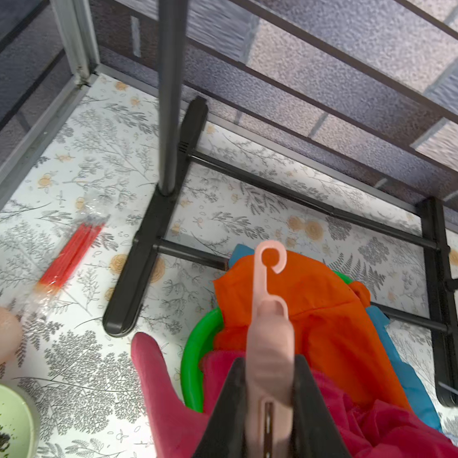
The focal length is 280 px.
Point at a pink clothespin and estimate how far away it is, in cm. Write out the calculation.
Location: (264, 336)
Edges: (246, 349), (294, 350)
Span in the image = sqrt((294 - 246)^2 + (350 - 349)^2) = 48 px
Real span: about 1.4 cm
Distance = focal length * real span / span in the image = 280 * 1.4 / 48 = 8.2 cm
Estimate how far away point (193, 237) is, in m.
0.450
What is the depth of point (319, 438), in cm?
6.2
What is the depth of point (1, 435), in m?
0.292
